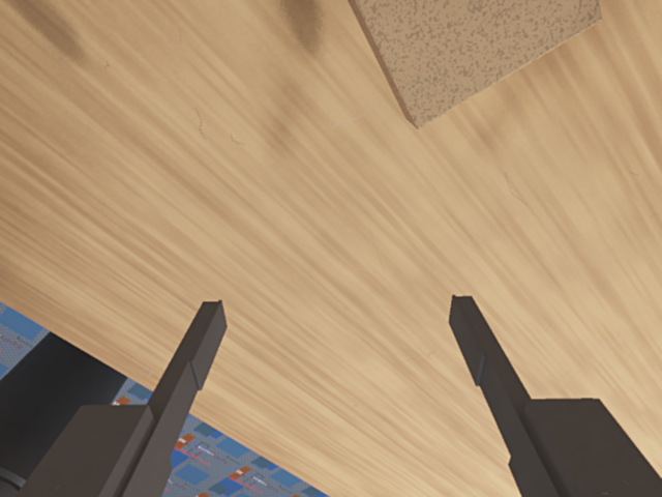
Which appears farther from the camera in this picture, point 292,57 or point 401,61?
point 292,57

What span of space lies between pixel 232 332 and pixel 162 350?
0.151ft

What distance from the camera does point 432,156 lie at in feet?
0.529

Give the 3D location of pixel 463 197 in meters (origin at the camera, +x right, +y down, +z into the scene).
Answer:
(0.062, -0.024, 0.170)

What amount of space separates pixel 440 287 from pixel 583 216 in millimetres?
75

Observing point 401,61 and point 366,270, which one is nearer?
point 401,61

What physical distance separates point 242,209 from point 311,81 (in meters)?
0.066

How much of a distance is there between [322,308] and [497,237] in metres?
0.098

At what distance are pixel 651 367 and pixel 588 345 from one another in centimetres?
4.7

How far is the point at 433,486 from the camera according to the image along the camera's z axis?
284 millimetres

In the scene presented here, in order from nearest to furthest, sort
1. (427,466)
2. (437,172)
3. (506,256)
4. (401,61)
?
(401,61) → (437,172) → (506,256) → (427,466)

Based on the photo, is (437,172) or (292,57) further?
(437,172)

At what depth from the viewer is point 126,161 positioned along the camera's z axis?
16.4 centimetres

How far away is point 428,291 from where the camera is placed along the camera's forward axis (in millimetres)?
196

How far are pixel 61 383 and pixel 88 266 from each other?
0.617 feet

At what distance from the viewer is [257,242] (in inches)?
7.20

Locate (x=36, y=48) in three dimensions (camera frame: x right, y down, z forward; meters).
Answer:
(-0.116, -0.079, 0.142)

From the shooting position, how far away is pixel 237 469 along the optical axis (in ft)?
5.430

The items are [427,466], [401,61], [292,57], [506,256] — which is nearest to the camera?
[401,61]

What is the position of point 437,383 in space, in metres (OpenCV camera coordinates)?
(0.067, 0.086, 0.230)

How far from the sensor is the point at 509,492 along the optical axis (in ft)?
0.942

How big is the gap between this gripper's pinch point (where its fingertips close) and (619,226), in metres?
0.150

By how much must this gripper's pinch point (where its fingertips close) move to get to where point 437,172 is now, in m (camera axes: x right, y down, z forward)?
(0.046, -0.057, 0.036)

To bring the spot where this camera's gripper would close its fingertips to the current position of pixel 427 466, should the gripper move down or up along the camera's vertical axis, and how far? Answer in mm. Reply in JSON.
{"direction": "down", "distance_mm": 141}

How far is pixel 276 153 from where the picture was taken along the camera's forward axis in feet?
0.529

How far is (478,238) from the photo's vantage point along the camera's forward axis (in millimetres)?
180
